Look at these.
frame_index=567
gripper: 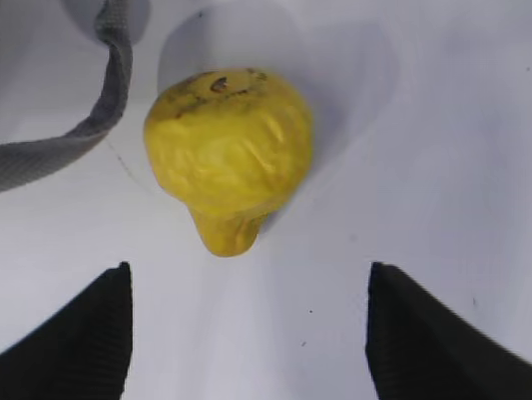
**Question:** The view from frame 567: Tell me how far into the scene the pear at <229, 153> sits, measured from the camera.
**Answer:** 188 millimeters

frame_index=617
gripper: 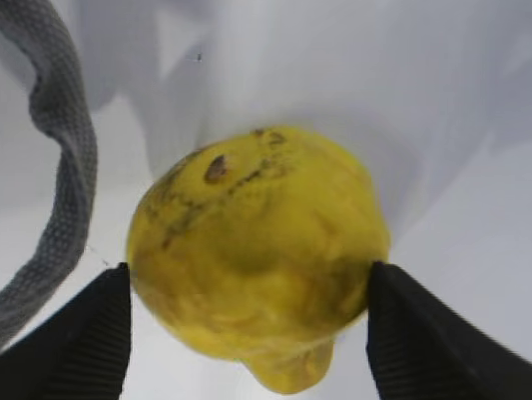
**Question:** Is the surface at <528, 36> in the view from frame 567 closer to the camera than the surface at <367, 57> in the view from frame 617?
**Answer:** No

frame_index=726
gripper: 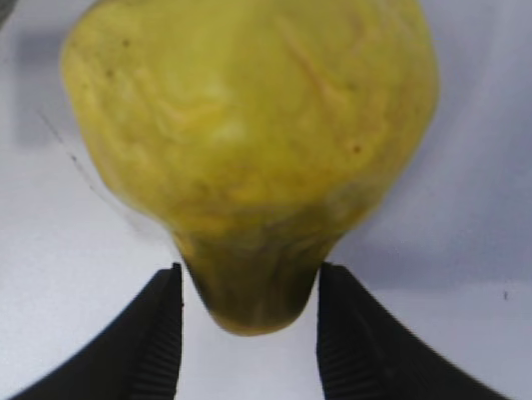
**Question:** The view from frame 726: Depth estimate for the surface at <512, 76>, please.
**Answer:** 139 millimeters

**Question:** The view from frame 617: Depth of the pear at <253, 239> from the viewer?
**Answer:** 118 millimeters

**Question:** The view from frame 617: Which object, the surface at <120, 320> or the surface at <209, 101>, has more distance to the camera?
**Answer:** The surface at <209, 101>

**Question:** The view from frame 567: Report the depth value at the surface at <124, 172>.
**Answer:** 272 millimeters

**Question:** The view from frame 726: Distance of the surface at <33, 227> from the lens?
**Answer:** 147 millimeters

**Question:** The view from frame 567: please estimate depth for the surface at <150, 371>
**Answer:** 289 millimeters

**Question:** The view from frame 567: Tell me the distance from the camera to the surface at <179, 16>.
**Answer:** 259 millimeters

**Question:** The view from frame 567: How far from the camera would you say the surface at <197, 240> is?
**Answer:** 275 millimeters

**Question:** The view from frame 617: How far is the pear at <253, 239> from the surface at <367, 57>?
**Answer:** 84 millimeters

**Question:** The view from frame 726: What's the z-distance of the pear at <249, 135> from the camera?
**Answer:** 81 millimeters

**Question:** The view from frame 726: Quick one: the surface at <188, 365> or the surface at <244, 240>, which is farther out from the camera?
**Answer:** The surface at <188, 365>

